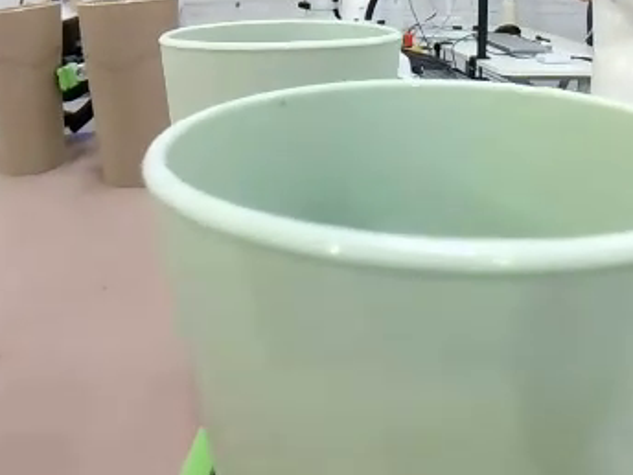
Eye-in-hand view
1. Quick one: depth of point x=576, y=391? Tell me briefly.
The depth of point x=576, y=391 is 6.3 centimeters.
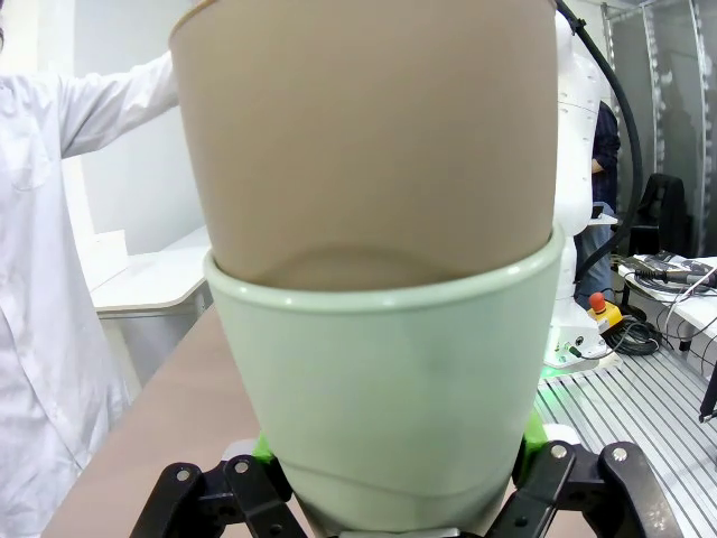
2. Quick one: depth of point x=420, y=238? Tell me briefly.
The depth of point x=420, y=238 is 6.1 centimeters.
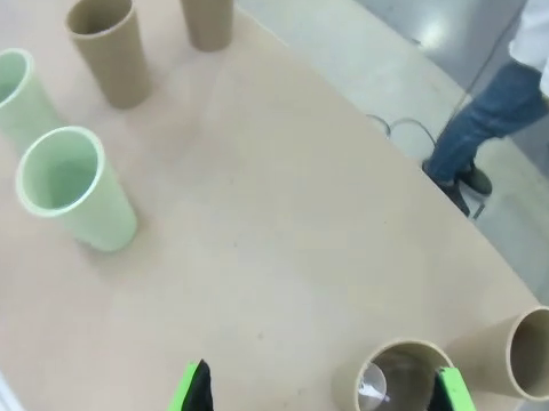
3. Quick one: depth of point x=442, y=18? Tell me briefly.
The depth of point x=442, y=18 is 194.3 centimeters.
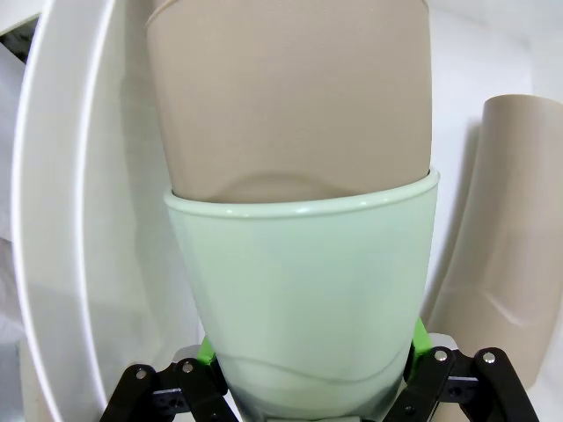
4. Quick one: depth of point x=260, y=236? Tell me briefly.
The depth of point x=260, y=236 is 6.4 centimeters.
